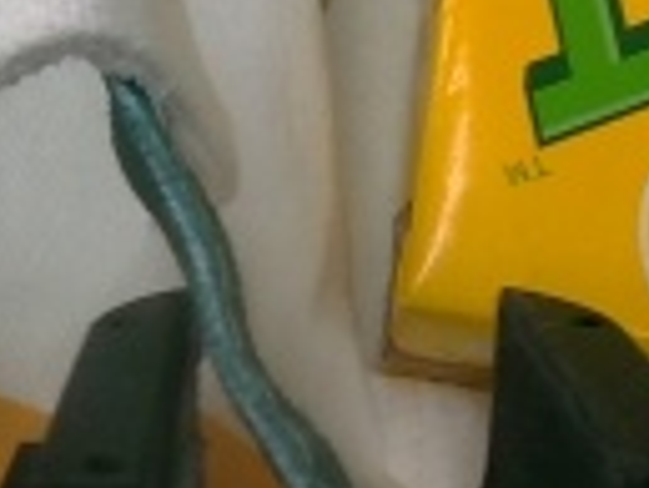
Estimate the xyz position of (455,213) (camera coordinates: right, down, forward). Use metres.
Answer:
(0.014, -0.003, 0.123)

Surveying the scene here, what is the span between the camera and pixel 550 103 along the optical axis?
12.7cm

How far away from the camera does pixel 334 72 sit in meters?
0.16

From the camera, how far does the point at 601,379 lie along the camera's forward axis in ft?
0.28

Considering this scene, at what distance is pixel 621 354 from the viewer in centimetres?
8.9

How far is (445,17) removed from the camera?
0.425ft

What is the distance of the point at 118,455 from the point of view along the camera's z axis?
0.07 m

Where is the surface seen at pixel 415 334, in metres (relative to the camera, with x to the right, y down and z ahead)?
(0.009, 0.009, 0.113)

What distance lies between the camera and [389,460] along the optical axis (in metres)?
0.13

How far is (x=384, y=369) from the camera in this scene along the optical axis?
13.5 cm

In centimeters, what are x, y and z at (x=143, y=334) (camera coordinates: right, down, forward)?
(-1.6, 0.8, 9.4)

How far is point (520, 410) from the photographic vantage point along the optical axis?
0.305ft
